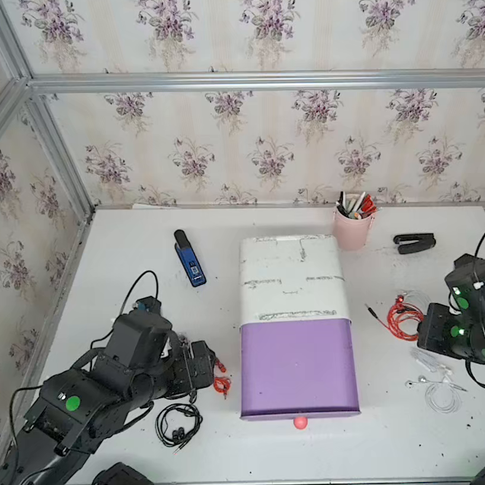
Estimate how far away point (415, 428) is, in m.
0.847
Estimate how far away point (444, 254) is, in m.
1.135
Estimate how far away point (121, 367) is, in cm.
50.4
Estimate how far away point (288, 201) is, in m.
1.260
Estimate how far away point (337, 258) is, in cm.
84.2
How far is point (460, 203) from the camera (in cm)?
128.0
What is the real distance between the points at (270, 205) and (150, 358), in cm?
79.5
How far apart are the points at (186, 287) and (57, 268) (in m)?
0.358
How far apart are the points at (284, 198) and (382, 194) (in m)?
0.286
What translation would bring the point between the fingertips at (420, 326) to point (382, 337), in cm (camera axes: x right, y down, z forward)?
-5.8, 1.8, 1.0
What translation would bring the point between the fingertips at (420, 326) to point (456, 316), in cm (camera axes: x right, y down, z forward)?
1.4, -3.4, -10.8
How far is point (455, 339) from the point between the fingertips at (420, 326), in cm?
13.0
